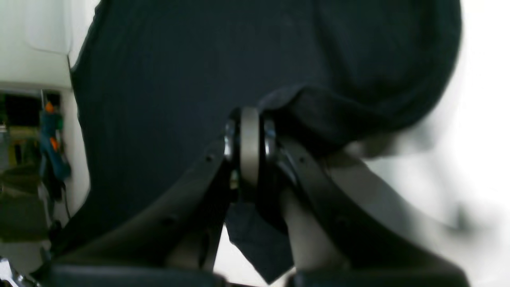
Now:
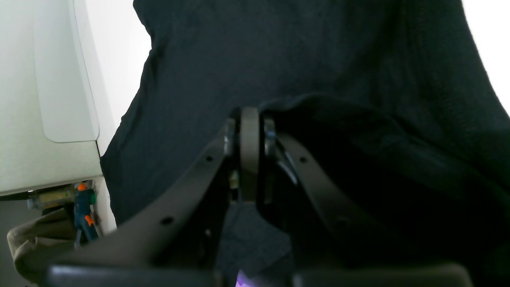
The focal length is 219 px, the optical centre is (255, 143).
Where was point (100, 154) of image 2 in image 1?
[71, 68]
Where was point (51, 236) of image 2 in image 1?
[12, 185]
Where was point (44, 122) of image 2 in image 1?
[16, 24]
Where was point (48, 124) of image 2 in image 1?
[20, 26]
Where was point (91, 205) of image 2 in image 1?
[57, 130]
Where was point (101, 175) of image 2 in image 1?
[70, 90]
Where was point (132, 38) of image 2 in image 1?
out of view
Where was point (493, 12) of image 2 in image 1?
out of view
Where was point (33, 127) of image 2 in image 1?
[4, 25]
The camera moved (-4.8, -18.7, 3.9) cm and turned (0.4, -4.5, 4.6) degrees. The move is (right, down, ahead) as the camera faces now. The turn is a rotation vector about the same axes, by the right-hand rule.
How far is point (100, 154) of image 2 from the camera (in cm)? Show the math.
In image 1: (71, 68)
Lens distortion: small
With the camera's turn undone = (71, 68) rotated by (-0.4, 4.5, -4.6) degrees = (94, 88)
Parallax in y = 88 − 154 = -66 px
Pixels from centre = 88 − 143 = -55 px
Depth = (focal length × move down − pixels from centre × move ahead) / parallax = (219 × (-18.7) − (-55) × 3.9) / (-66) = (-4095.3 − (-214.5)) / (-66) = -3880.8 / (-66) = 58.8 cm
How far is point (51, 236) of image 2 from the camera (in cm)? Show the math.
In image 1: (12, 185)
Lens distortion: too large to triangulate
Depth ≈ 123.7 cm
